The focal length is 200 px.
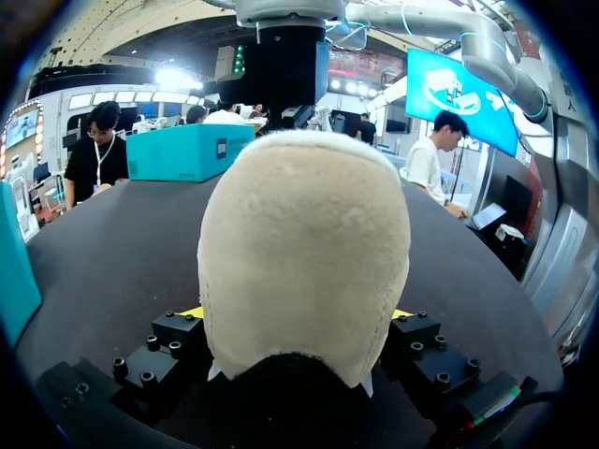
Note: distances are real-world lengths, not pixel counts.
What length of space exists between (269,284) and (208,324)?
0.103ft

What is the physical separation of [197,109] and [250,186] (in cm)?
231.0

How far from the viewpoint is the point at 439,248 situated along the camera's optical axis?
24.6 cm

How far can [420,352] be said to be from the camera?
0.172 feet

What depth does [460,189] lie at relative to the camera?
189.9 cm

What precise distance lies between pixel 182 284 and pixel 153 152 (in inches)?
17.31

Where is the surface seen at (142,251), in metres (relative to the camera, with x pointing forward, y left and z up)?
(0.176, 0.178, -0.026)

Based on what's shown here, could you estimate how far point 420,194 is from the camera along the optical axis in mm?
547

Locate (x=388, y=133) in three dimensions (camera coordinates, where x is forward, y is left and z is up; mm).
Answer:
(4814, -2641, 2764)

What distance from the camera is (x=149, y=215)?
252mm

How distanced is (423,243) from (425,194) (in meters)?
0.419

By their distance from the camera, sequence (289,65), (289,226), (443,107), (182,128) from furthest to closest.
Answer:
(443,107) > (182,128) > (289,65) > (289,226)

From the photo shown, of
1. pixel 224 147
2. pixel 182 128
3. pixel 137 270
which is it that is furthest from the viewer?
pixel 224 147

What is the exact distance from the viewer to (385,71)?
3874 millimetres

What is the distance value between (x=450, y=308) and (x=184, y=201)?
1.351ft

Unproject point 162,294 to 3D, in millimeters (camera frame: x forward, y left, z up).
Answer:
(133, 115, -55)

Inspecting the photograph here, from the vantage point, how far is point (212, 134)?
0.412m

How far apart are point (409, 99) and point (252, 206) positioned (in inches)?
67.34

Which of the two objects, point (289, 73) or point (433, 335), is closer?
point (433, 335)

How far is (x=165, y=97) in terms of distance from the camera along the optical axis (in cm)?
387.2

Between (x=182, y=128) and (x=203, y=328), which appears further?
(x=182, y=128)

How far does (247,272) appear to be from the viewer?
53 millimetres

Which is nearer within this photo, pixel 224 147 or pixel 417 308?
pixel 417 308
